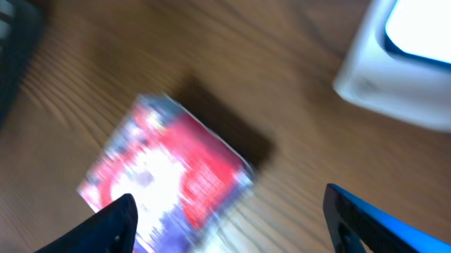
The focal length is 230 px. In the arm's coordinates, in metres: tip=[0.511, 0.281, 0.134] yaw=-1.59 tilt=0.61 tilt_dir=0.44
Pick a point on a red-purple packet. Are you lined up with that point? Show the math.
Red-purple packet: at (166, 161)
Where the gripper would land if lowered vertically: (265, 175)
Gap right in the image ≈ -0.074 m
Gap up in the image ≈ 0.015 m
Image right, in the arm's axes = (cos(yaw), sin(yaw)) = (cos(-1.59), sin(-1.59)) = (-0.019, -1.000)
Image up, in the arm's axes = (-sin(yaw), cos(yaw)) = (1.000, -0.019)
Move = gap right × image right + gap up × image up = -0.074 × (-0.019, -1.000) + 0.015 × (1.000, -0.019) = (0.016, 0.074) m
Goal = tip + move = (0.511, 0.281) + (0.016, 0.074) = (0.527, 0.355) m
Length of the move = √(0.016² + 0.074²) = 0.076 m
Lined up (within 0.02 m)? 0.076 ≥ 0.02, so no
